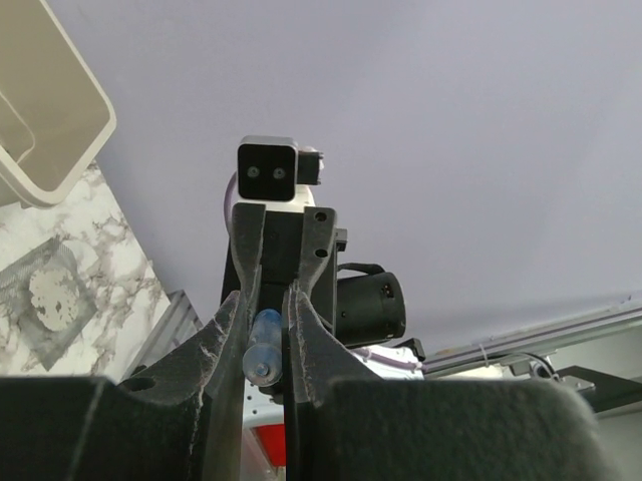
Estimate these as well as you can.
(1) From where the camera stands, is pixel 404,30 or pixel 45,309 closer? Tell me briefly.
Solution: Going with pixel 45,309.
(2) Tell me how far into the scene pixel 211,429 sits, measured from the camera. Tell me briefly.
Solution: That's 2.4 inches.
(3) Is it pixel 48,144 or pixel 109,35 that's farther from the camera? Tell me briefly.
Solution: That would be pixel 109,35.
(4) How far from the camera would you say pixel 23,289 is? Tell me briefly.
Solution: About 18.4 inches from the camera.
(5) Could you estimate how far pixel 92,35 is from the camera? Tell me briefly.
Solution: It's about 25.4 inches away.
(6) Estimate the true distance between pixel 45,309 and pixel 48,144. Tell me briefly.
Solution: Estimated: 7.6 inches.
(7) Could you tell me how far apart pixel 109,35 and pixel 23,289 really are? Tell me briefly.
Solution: The distance is about 16.2 inches.
